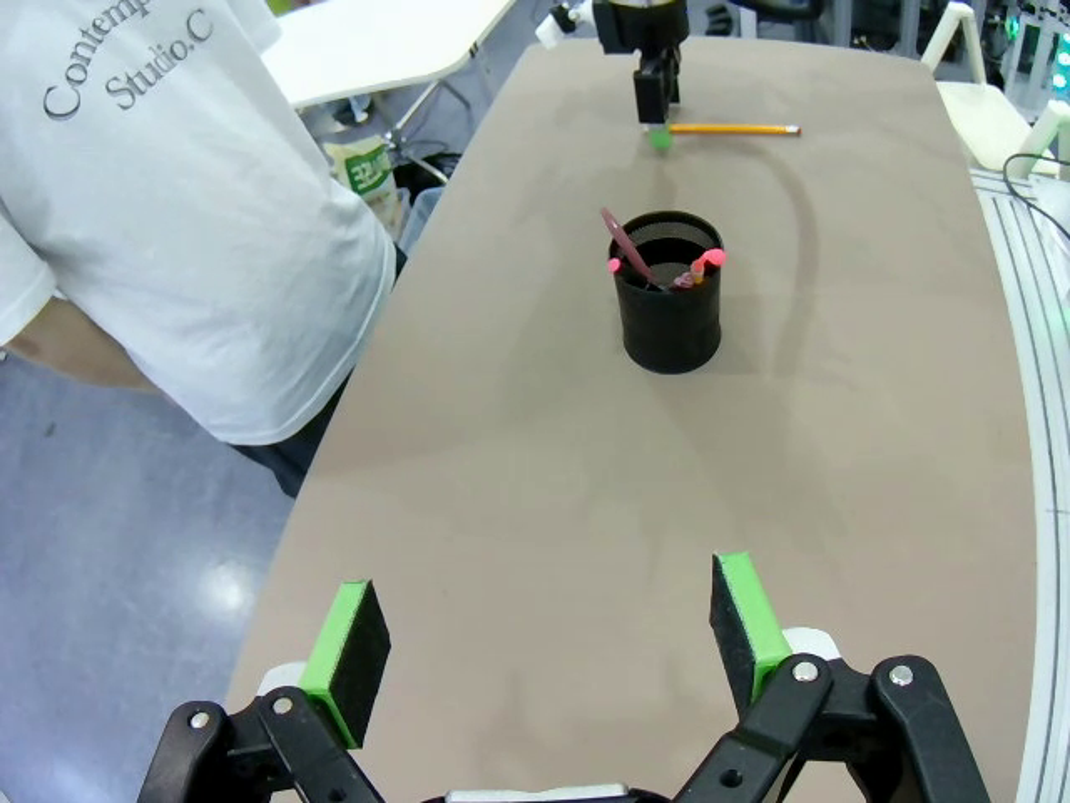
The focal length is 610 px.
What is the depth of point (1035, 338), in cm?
54.4
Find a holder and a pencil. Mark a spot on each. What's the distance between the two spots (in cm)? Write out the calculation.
Holder: at (669, 317), depth ≈ 42.0 cm
Pencil: at (733, 129), depth ≈ 61.2 cm
Difference across the image ≈ 28.3 cm
Depth difference = 61.2 − 42.0 = 19.2 cm
Distance = √(difference across the image² + depth difference²) = √(28.3² + 19.2²) = 34.2 cm
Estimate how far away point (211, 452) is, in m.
1.824
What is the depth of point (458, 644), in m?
0.411
